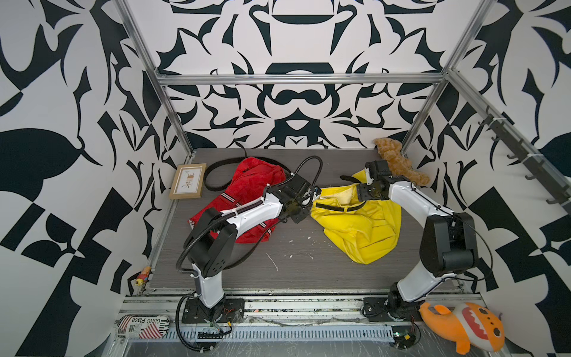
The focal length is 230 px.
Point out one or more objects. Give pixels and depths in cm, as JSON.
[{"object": "wooden framed picture", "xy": [188, 181], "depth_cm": 108.0}]
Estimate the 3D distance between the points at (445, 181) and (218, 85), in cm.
105.5
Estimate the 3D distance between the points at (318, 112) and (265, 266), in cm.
72.9
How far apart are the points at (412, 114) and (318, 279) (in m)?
0.899
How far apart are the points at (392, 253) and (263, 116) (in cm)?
82.9
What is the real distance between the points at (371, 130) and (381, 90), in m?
0.223
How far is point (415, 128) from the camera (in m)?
1.129
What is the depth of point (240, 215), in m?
0.525
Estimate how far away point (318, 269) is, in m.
0.848
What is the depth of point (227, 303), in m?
0.766
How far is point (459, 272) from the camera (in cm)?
50.1
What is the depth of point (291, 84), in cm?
98.0
